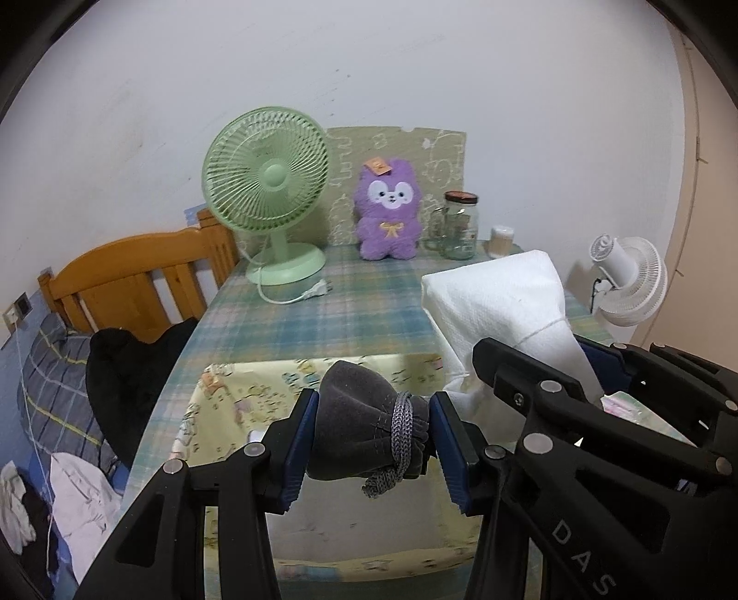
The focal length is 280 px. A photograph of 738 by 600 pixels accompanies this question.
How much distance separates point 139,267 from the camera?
22.69 inches

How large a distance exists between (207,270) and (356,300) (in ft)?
1.482

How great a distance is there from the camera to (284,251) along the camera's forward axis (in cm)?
54.1

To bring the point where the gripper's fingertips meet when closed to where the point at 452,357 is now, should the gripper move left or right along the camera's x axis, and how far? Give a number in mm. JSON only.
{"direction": "right", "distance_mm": 38}

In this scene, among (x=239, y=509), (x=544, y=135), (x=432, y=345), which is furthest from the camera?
(x=544, y=135)

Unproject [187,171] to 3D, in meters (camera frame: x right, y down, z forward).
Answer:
(-0.432, -0.355, 0.491)

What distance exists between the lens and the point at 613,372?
0.081 metres

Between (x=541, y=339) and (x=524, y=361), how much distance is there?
15 mm

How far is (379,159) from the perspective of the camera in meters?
0.533

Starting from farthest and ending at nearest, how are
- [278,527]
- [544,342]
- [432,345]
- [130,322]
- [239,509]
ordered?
1. [130,322]
2. [432,345]
3. [278,527]
4. [544,342]
5. [239,509]

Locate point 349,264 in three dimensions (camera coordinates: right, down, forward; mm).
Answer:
(-45, -120, 571)

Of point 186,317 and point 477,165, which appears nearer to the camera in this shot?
point 477,165

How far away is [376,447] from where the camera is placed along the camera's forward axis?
0.101 m

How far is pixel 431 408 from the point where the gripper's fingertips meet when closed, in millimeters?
32

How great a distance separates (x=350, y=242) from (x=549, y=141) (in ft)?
1.973

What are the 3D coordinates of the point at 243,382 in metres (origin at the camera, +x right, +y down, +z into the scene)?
(-0.105, 0.048, 0.212)

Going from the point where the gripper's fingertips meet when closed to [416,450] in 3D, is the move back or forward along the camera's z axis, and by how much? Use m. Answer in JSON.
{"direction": "back", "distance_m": 0.028}

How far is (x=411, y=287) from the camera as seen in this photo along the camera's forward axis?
48.9 centimetres

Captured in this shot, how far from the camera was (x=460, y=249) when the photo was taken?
0.569 metres

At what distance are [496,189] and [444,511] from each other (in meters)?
0.687

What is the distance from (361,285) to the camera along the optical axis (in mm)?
500

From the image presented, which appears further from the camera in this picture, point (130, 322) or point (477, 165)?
point (130, 322)

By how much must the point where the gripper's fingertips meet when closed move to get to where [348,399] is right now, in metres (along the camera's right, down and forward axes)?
(-0.009, -0.004, -0.017)

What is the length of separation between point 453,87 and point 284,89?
0.367 metres

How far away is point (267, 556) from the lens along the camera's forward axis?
0.043 metres

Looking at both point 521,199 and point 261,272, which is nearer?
point 261,272

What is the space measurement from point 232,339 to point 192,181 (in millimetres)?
434
